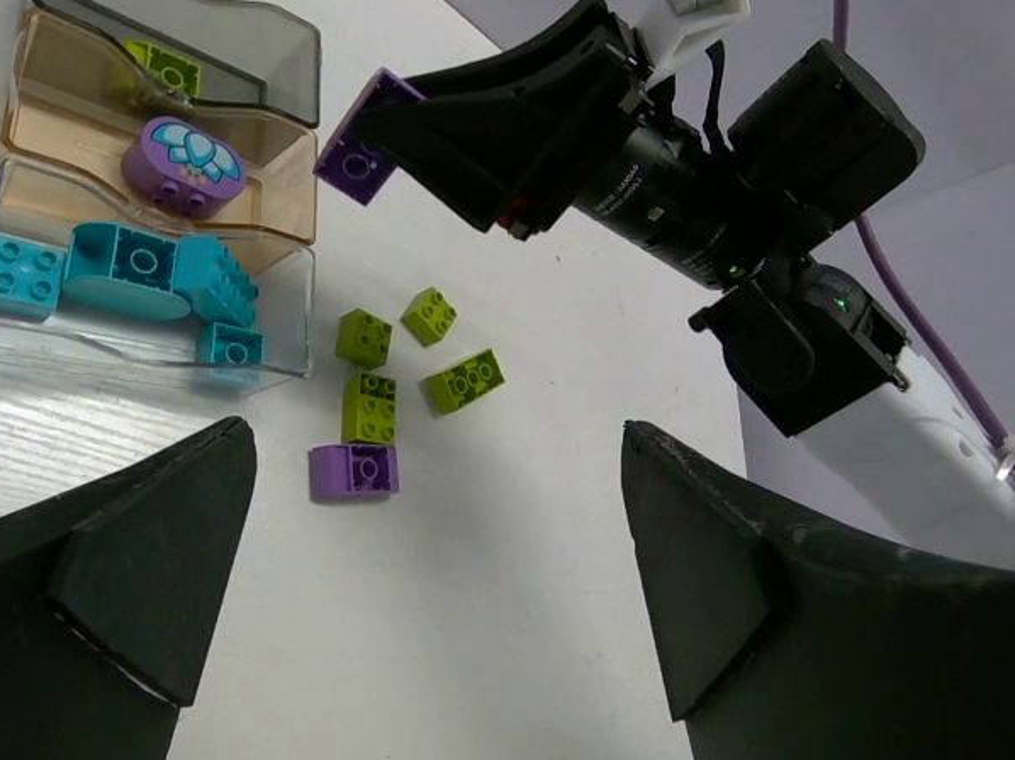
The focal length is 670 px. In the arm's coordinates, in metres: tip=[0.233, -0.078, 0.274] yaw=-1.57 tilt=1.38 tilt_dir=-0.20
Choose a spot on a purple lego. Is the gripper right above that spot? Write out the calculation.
Purple lego: pixel (352, 472)
Spot straight below the gripper: (67, 546)
Offset right in the image ~ 0.146 m
Offset up in the image ~ 0.058 m
Image right, in the arm's axes = (cos(yaw), sin(yaw)) = (cos(-1.57), sin(-1.57)) = (0.001, -1.000)
Image up, in the arm's axes = (-sin(yaw), cos(yaw)) = (1.000, 0.001)
Move = offset right * image right + offset up * image up = 0.146 * (0.001, -1.000) + 0.058 * (1.000, 0.001) = (0.058, -0.146) m
Goal = tip + move = (0.233, -0.078) + (0.058, -0.146) = (0.291, -0.224) m
Distance to move = sqrt(0.058**2 + (-0.146)**2) = 0.157 m
Lined up (within 0.02 m)? 0.157 >= 0.02, so no
